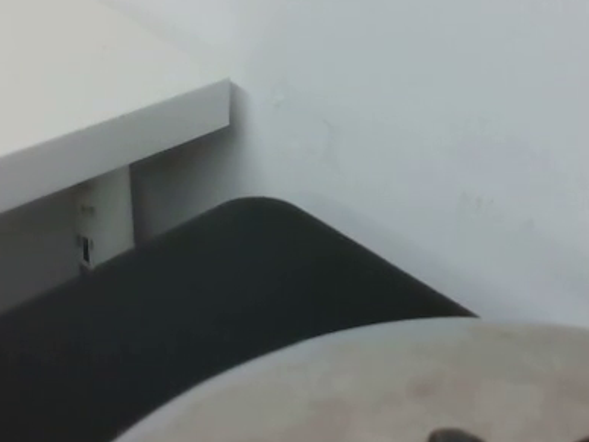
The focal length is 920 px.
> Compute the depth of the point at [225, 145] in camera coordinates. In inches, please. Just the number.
23.6
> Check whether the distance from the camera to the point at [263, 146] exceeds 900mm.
No.
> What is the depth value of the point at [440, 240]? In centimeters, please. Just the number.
48.1
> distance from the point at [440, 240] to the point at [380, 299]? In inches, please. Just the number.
2.1
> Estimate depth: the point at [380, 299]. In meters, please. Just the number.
0.450
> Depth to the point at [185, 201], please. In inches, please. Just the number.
26.0
